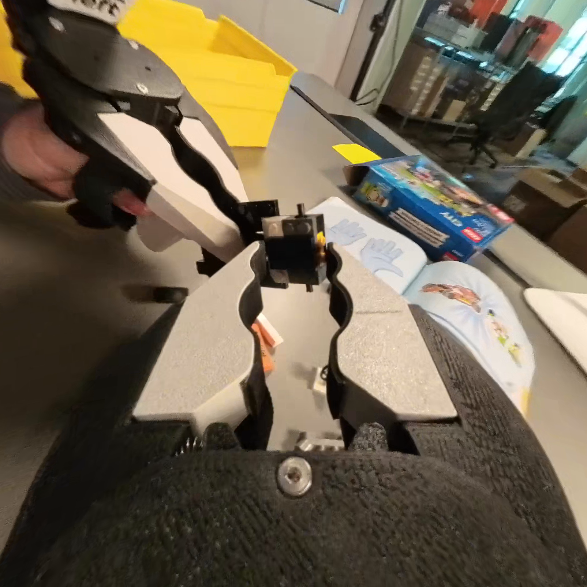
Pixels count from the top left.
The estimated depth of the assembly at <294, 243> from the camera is 133 millimetres.
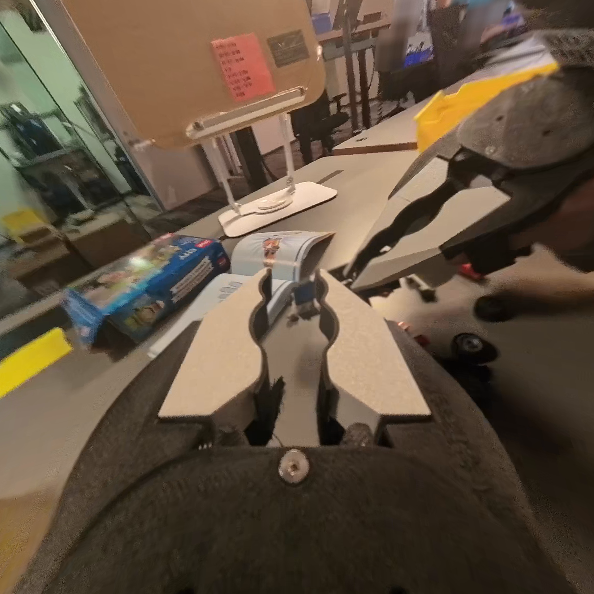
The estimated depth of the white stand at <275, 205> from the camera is 490 millimetres.
